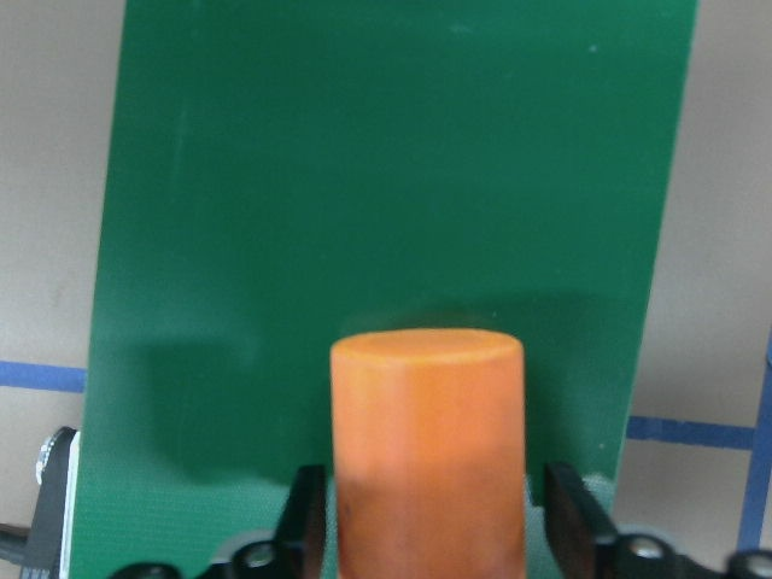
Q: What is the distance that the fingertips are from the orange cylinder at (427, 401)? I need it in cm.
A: 5.3cm
